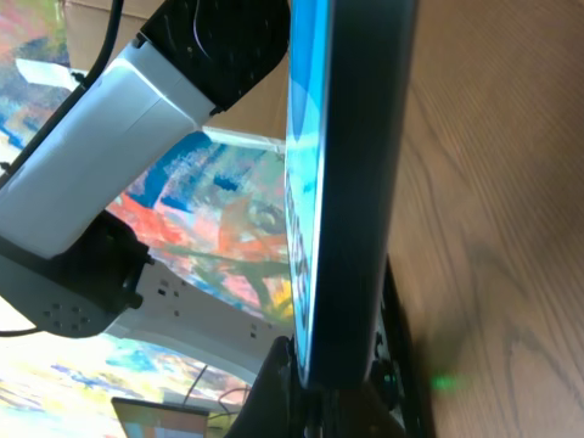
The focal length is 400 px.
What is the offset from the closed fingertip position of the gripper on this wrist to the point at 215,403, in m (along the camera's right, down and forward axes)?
(-0.330, 0.768, 1.626)

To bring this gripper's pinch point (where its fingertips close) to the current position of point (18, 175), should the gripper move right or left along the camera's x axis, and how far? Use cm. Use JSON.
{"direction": "left", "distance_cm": 17.0}

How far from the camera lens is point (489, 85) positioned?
0.418m

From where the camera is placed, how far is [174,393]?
1.916 m

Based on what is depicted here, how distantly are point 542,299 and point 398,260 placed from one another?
27.0 centimetres

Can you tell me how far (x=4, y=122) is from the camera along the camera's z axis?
883 mm

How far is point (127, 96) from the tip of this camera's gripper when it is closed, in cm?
17.7

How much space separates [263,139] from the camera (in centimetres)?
90.6

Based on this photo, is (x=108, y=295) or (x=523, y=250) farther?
(x=523, y=250)

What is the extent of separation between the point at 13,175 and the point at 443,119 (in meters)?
0.461

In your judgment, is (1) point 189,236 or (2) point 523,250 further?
(1) point 189,236

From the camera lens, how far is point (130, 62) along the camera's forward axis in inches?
7.87

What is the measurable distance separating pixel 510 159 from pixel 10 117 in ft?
3.235

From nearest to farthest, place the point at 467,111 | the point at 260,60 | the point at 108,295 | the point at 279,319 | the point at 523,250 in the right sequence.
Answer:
1. the point at 260,60
2. the point at 108,295
3. the point at 523,250
4. the point at 467,111
5. the point at 279,319

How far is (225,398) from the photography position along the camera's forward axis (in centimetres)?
173.5

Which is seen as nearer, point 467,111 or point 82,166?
point 82,166

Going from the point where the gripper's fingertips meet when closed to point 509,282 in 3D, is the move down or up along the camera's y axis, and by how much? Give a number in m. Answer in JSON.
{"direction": "down", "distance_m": 0.022}

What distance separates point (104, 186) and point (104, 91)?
0.207ft

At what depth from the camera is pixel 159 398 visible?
1.949m

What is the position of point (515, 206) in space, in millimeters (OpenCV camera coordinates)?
(203, -12, 353)

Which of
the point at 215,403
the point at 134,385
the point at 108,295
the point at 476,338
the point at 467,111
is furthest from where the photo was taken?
the point at 134,385

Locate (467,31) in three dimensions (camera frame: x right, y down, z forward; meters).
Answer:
(0.217, -0.232, 0.480)

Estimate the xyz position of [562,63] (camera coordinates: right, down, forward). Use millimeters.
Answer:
(226, -129, 323)

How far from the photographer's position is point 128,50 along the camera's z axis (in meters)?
0.201

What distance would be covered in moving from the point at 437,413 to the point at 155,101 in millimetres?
414

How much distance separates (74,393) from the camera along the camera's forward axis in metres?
1.913

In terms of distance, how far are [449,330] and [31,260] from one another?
1.287 feet
